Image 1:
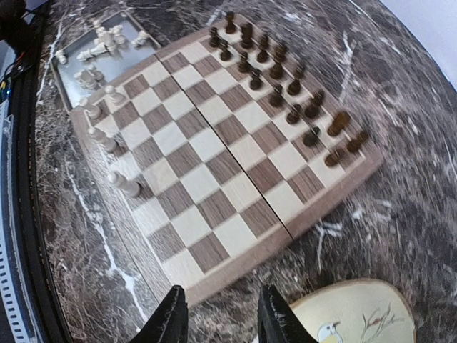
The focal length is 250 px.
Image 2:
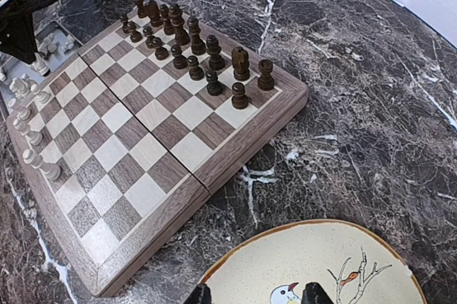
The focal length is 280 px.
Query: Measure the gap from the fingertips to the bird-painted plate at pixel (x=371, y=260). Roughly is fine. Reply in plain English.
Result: Straight-line range from the fingertips to the bird-painted plate at pixel (x=371, y=260): 0.16 m.
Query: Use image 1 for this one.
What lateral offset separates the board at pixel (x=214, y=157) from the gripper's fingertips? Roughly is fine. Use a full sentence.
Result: Centering the tool tip on the board at pixel (x=214, y=157) calls for a sideways translation of 0.01 m to the left.
